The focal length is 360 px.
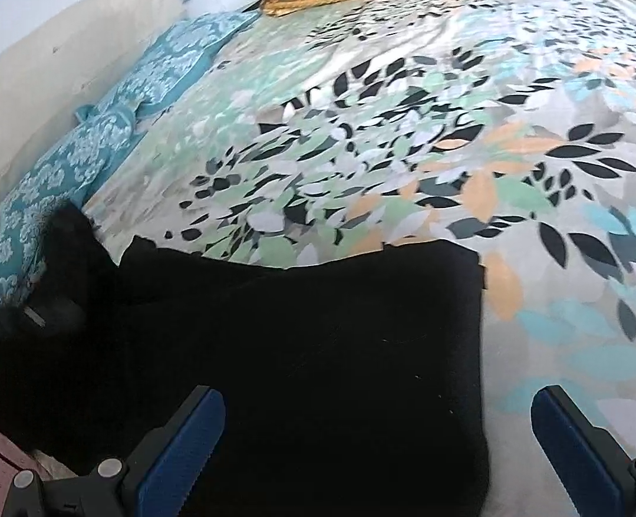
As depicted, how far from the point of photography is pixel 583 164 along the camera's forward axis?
0.218m

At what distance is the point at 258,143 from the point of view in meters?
0.470

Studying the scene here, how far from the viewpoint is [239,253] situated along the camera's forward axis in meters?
0.320

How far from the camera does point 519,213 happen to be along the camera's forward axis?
0.710 ft

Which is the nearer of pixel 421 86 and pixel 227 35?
pixel 421 86

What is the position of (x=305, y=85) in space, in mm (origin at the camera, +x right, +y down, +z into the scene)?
(-27, -273, 530)

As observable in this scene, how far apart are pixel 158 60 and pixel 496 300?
3.960 ft

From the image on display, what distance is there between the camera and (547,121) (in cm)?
26.7

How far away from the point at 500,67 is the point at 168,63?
3.231ft

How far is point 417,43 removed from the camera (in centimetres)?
47.9

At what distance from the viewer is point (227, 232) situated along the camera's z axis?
0.352 meters

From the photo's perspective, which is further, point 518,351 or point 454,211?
point 454,211

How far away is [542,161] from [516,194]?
47 mm

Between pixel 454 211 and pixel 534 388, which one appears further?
pixel 454 211

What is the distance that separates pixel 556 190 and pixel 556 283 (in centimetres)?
8.2

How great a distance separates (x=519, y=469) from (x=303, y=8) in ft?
4.316

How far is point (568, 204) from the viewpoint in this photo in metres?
0.202

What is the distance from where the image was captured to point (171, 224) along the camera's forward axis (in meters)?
0.430

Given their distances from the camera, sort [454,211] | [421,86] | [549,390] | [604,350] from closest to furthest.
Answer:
[549,390] < [604,350] < [454,211] < [421,86]

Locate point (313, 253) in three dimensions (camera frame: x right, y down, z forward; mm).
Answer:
(-3, -4, 276)

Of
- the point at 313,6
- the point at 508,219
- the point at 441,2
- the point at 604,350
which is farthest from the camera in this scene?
the point at 313,6

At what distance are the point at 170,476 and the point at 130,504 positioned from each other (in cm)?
1.7

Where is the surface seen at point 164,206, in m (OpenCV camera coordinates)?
(-0.221, -0.076, 0.482)
